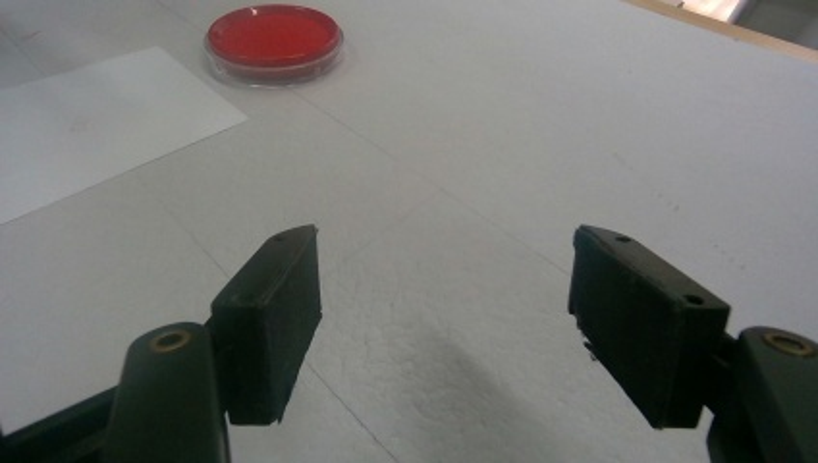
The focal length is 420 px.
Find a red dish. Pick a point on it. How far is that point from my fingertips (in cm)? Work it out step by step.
Where the fingertips would meet: pixel (441, 255), depth: about 11.2 cm
Red dish: pixel (274, 39), depth: about 24.6 cm
Ahead = object depth - fingertip depth = 24.6 - 11.2 = 13.4 cm
Right of the fingertips: about -8.7 cm
Down from the fingertips: about -11.9 cm
Total distance = sqrt(ahead^2 + right^2 + down^2) = sqrt(13.4^2 + (-8.7)^2 + (-11.9)^2) = 19.9 cm
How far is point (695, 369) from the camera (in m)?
0.07
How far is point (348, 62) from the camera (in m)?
0.26
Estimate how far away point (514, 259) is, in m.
0.16
